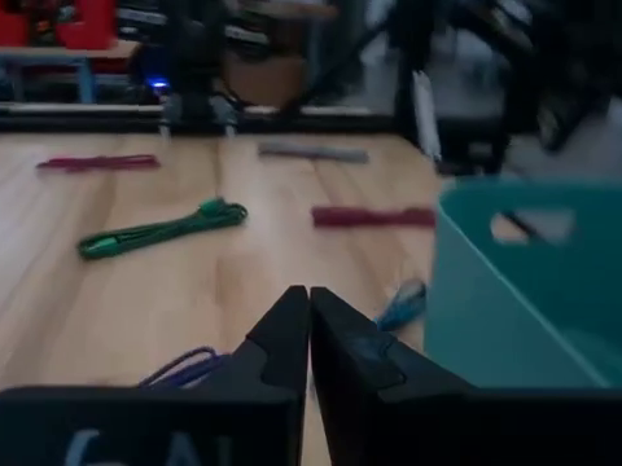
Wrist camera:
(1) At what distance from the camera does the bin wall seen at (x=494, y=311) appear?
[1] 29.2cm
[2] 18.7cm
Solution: 2
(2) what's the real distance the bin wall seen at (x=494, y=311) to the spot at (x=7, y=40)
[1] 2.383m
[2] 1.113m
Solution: 1
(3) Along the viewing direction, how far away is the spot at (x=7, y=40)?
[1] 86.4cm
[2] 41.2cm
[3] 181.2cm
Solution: 3
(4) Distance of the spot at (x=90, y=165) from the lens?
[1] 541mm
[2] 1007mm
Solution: 1
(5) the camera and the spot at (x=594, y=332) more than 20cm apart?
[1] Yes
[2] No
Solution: 1
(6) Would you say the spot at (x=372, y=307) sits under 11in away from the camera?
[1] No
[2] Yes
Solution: 1
